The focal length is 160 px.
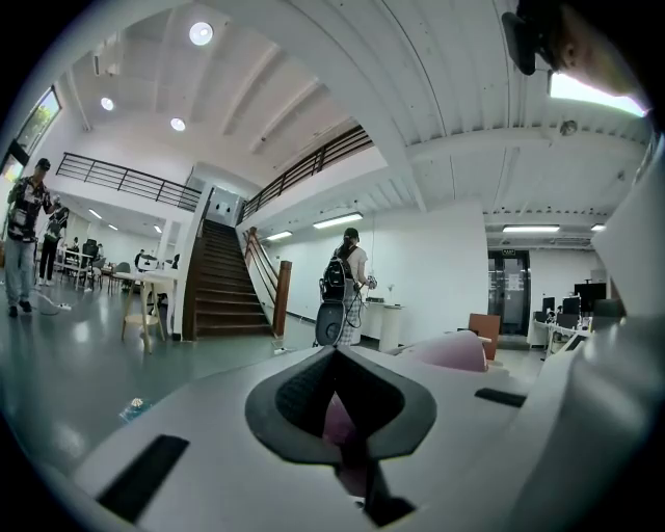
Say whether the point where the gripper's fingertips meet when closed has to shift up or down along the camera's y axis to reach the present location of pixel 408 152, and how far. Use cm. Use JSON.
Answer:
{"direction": "up", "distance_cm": 138.2}

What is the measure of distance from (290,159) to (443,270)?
6.694 metres

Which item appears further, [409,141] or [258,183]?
[258,183]

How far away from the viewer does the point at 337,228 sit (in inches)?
143.30

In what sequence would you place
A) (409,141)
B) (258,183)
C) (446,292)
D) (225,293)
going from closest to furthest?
(409,141)
(446,292)
(225,293)
(258,183)

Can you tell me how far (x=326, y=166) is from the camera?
102.48 inches

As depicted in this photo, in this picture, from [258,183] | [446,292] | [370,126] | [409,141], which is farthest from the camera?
[258,183]

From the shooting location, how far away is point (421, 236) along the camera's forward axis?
7.970 feet

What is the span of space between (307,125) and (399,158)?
489.0cm

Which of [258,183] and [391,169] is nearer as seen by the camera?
[391,169]

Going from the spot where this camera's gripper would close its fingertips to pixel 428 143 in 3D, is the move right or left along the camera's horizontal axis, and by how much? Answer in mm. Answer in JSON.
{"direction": "right", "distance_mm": 1046}

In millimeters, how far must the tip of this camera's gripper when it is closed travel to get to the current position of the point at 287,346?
2375

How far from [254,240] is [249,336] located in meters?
2.536

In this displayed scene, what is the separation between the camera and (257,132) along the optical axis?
14.626 feet

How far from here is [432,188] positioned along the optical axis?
2.051m

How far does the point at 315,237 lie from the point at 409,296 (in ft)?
8.873

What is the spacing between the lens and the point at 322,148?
2.733 m

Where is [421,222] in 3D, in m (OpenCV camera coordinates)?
(1.534, -0.794, 2.448)

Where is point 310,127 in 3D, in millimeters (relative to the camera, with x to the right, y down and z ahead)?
(-757, -4836, 4268)

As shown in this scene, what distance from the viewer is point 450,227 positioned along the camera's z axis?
7.003ft

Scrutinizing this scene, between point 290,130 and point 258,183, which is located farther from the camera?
point 258,183

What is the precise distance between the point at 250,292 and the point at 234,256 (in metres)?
1.386

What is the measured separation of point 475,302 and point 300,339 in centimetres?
279.4

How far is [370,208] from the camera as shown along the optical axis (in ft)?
9.834

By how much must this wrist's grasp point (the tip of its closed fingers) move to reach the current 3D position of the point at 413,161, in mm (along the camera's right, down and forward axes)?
(907, -1274, 1359)

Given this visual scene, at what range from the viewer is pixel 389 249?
2773 millimetres

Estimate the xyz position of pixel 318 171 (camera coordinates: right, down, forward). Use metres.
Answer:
(-0.257, -1.794, 2.635)
